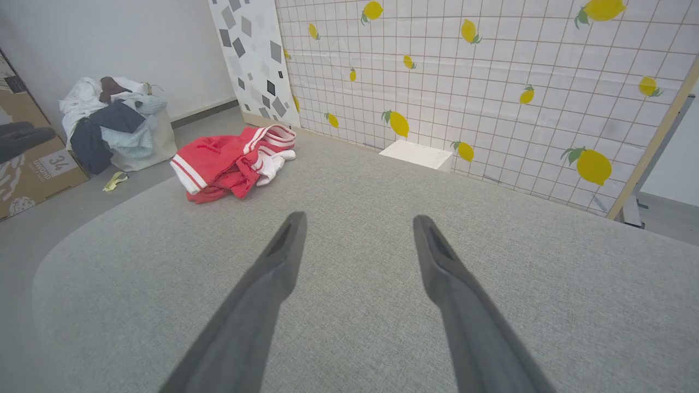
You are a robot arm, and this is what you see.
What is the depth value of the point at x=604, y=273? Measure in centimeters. 25.5 centimeters
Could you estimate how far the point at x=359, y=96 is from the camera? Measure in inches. 41.2 inches
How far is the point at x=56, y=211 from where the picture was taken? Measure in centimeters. 118.9 centimeters
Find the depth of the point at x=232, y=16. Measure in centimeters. 125.9 centimeters
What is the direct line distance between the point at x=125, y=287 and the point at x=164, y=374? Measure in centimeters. 13.3 centimeters
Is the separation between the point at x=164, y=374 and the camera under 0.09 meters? No
